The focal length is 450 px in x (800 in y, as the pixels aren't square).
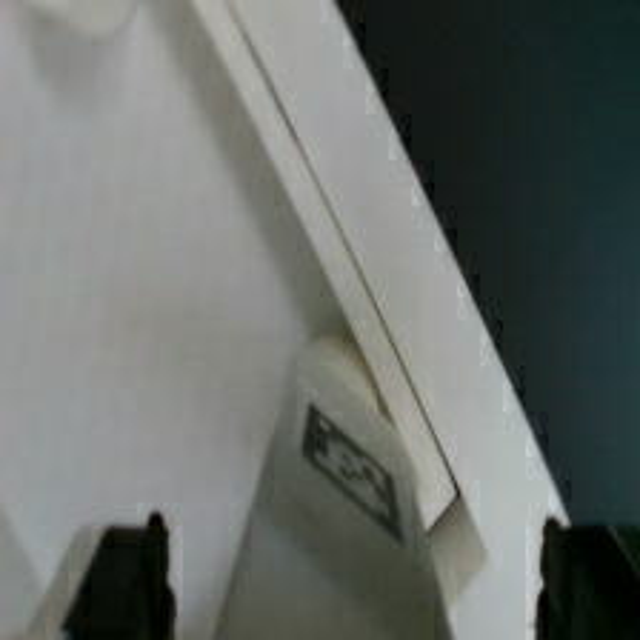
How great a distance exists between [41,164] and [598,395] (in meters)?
0.185

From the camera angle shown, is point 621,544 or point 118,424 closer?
point 621,544

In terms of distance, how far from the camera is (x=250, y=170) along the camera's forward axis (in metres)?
0.142

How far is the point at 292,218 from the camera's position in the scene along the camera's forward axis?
0.143 meters

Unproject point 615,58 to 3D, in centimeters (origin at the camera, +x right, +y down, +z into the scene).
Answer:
(8.8, -4.4, 13.7)

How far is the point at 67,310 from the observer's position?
15.0 centimetres

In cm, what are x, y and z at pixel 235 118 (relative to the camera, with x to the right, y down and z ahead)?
(-2.8, -3.5, 14.2)

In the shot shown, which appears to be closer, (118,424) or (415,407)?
(415,407)

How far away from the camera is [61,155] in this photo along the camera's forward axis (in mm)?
146

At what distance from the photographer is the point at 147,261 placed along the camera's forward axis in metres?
0.147

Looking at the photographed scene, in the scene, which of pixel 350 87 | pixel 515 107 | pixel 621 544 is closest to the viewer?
pixel 621 544

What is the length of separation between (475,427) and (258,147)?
0.262 feet

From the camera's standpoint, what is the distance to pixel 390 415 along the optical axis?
127mm

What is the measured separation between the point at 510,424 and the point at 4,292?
0.527ft

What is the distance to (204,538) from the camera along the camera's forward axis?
151mm

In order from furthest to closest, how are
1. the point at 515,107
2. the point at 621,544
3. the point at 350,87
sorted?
the point at 515,107
the point at 350,87
the point at 621,544

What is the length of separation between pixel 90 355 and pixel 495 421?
0.418ft

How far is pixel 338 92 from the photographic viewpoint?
117 mm

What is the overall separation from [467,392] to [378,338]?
25 millimetres

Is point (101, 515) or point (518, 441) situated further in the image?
point (101, 515)

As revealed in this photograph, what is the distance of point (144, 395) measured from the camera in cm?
15.0

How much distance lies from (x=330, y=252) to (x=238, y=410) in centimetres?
4.9

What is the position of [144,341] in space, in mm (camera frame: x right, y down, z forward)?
(-59, 5, 148)
